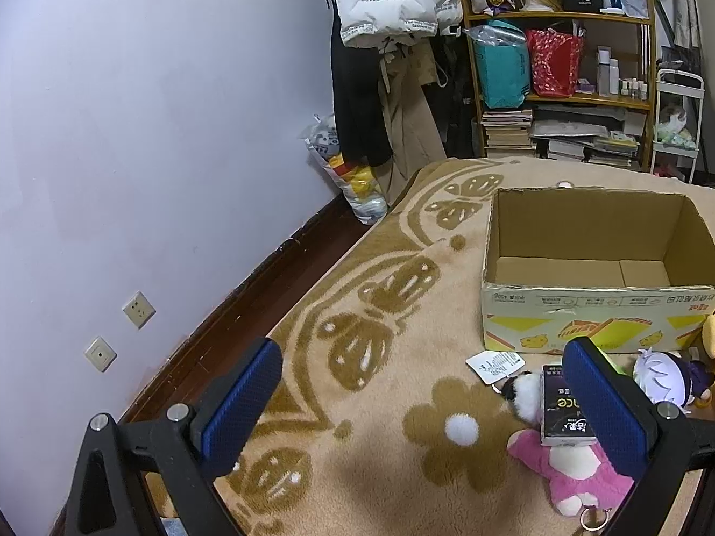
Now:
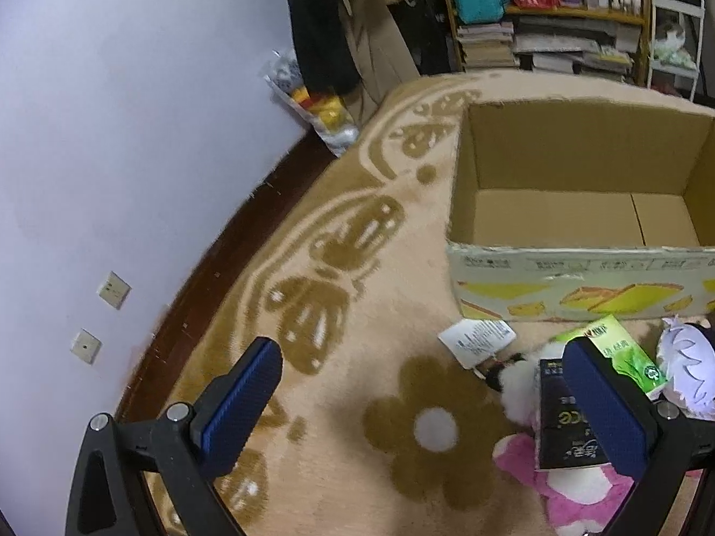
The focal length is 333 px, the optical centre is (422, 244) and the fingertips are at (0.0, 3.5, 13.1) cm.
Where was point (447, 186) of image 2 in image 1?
[477, 251]
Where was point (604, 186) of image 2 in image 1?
[599, 255]
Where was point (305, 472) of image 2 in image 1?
[348, 464]
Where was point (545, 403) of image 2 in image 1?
[547, 395]
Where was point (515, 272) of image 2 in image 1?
[528, 307]
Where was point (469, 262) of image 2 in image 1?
[497, 297]
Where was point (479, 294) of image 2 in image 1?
[501, 326]
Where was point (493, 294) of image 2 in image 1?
[511, 326]
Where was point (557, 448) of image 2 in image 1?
[555, 424]
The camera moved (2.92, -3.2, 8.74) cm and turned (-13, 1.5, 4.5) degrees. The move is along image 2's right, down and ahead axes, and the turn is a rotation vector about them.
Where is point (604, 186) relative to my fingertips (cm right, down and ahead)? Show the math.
Same point in image 1: (599, 255)
Lens distortion: too large to triangulate
Depth ≈ 29.9 cm
Right of the camera ≈ 18.6 cm
Down from the camera ≈ -5.9 cm
From the fingertips = (right, down, depth) - fingertips = (18.6, -5.9, 29.9) - (0.0, 3.5, 13.1) = (18.6, -9.4, 16.8) cm
Would the fingertips close on that exact spot? no
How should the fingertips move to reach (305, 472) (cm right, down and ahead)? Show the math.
Same point in image 1: (348, 464)
Lens distortion: too large to triangulate
Depth ≈ 20.2 cm
Right of the camera ≈ -9.1 cm
Down from the camera ≈ 17.8 cm
From the fingertips = (right, down, depth) - fingertips = (-9.1, 17.8, 20.2) - (0.0, 3.5, 13.1) = (-9.1, 14.3, 7.1) cm
Would the fingertips close on that exact spot? no
